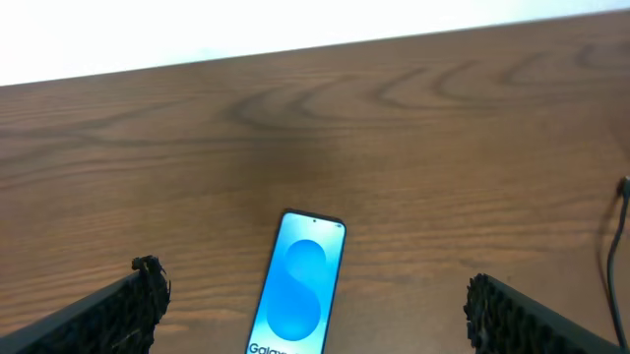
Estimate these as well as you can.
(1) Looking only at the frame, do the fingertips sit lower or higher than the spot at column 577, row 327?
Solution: higher
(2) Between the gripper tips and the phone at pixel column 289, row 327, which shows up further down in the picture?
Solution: the phone at pixel column 289, row 327
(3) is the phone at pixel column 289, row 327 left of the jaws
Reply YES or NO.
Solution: YES
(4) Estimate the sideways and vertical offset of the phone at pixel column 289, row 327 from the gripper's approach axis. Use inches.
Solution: left: 1.1 inches, down: 8.0 inches
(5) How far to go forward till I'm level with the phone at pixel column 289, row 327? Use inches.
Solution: approx. 5.9 inches
